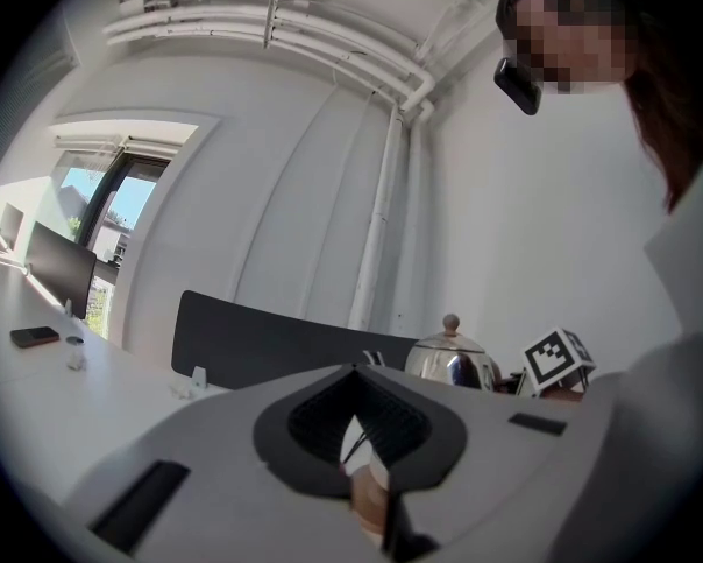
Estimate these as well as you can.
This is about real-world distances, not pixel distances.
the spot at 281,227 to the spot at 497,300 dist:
1.045m
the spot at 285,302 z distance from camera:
0.728m
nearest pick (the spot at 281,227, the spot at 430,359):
the spot at 430,359
